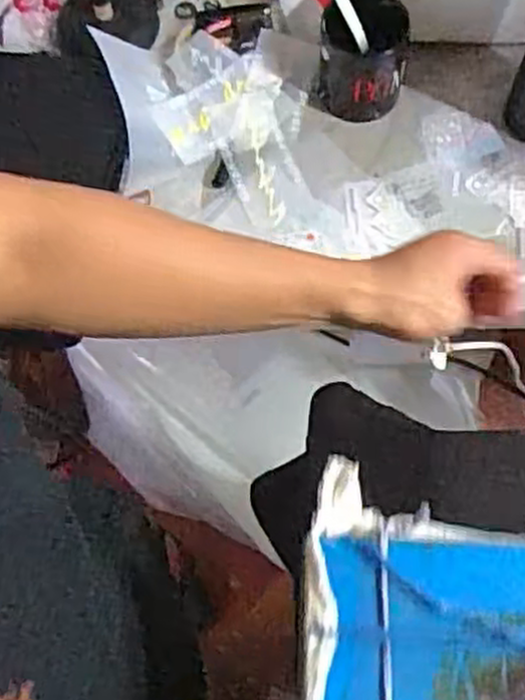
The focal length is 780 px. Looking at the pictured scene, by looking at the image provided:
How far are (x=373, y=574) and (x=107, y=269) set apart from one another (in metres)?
0.22

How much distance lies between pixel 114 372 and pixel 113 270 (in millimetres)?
504

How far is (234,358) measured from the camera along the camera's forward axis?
0.96 meters

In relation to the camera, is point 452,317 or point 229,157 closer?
point 452,317

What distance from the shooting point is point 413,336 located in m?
0.52

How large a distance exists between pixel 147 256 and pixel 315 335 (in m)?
0.52

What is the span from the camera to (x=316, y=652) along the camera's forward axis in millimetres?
364

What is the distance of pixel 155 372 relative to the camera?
954 mm

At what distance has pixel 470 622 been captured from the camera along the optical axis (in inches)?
14.29

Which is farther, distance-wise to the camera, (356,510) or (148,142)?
(148,142)

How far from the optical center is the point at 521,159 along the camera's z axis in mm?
753

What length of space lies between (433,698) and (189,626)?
49.1 centimetres

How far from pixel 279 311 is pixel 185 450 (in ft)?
1.50

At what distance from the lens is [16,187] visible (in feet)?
1.39

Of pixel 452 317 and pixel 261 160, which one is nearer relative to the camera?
pixel 452 317

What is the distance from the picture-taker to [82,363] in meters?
0.94

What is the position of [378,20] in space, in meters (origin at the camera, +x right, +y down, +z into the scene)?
(0.111, -0.316, 0.732)

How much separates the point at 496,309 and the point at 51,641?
0.52 metres

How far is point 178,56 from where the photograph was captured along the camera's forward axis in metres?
0.79

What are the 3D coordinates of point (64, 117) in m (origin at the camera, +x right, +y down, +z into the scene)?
(-0.210, -0.247, 0.814)

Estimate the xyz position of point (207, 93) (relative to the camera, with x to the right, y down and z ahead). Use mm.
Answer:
(-55, -257, 767)

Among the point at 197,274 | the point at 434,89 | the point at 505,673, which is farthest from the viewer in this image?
the point at 434,89

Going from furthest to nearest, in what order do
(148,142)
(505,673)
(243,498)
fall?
(243,498) → (148,142) → (505,673)
